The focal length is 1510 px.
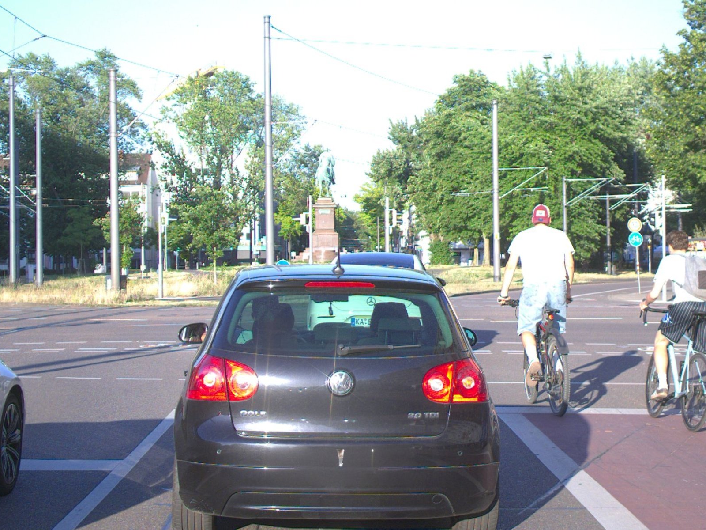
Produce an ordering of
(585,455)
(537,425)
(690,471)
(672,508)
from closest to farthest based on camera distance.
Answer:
(672,508), (690,471), (585,455), (537,425)

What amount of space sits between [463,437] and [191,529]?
1.47m

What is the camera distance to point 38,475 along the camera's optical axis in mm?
10258

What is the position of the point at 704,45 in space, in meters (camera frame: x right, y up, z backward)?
(16.94, 10.51, -72.66)

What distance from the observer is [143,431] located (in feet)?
41.5

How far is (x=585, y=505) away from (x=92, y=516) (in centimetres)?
301

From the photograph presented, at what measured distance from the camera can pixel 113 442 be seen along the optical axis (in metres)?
12.0

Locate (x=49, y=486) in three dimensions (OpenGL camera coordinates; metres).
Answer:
(-1.97, -1.43, -9.85)

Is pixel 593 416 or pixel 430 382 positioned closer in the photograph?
pixel 430 382

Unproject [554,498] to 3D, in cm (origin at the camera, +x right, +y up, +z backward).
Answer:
(129, -149, -971)

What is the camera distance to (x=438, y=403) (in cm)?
713

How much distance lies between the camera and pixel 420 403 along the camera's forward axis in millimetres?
7443

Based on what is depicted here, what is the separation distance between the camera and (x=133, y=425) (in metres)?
13.0

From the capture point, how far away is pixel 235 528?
24.9 feet

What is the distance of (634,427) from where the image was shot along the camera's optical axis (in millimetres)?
13544

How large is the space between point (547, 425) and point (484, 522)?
6258 mm

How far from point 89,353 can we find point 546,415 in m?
8.83

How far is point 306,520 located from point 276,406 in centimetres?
58

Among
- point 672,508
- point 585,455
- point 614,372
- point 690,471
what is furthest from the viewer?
point 614,372

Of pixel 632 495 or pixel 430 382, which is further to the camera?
pixel 632 495

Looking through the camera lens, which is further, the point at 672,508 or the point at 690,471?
the point at 690,471

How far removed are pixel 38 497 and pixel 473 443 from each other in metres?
3.26

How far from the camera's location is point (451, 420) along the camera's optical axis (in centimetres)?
740
